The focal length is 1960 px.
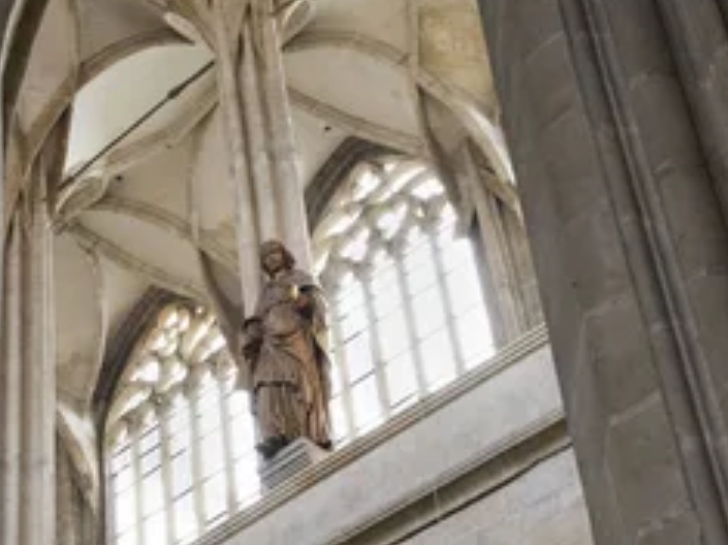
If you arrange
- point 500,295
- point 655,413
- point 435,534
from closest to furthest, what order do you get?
point 655,413, point 435,534, point 500,295

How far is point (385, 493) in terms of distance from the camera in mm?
10232

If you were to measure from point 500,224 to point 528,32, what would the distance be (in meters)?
10.3

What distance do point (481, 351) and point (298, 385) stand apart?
261 centimetres

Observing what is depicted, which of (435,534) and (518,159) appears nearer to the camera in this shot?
(518,159)

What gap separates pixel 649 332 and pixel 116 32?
40.9ft

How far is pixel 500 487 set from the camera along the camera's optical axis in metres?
9.70

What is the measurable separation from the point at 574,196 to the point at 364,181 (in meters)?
12.1

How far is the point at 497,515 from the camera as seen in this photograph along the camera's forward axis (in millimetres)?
9652

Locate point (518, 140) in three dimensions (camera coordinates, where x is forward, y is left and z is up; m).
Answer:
(4.83, -0.38, 0.32)

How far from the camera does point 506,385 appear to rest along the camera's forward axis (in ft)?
32.8

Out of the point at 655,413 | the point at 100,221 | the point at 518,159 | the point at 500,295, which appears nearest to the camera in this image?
the point at 655,413

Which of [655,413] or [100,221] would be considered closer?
[655,413]

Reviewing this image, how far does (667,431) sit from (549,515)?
5.60 meters

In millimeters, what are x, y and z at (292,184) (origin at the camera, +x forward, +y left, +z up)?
(13330, 485, 598)

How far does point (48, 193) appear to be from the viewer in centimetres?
1596

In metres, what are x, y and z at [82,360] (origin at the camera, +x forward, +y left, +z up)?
(17.47, 2.52, -0.79)

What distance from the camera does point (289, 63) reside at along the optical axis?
16.5 meters

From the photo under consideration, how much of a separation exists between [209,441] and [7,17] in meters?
8.22

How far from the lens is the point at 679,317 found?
4.02 metres

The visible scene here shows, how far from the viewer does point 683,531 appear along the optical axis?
373 cm

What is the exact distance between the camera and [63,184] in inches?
645

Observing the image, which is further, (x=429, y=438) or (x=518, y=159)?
(x=429, y=438)
